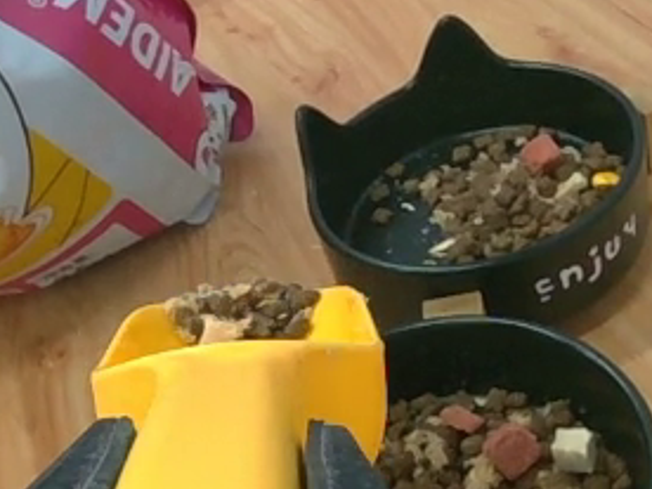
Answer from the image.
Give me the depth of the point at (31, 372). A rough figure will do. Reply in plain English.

I'd say 46 centimetres.

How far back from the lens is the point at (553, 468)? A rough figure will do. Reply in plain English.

30 centimetres or so.

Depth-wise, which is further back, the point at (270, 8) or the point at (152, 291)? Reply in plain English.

The point at (270, 8), I'd say.

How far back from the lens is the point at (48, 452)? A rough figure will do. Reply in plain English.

I'd estimate 42 centimetres.

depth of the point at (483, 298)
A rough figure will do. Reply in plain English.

Somewhere near 36 centimetres.

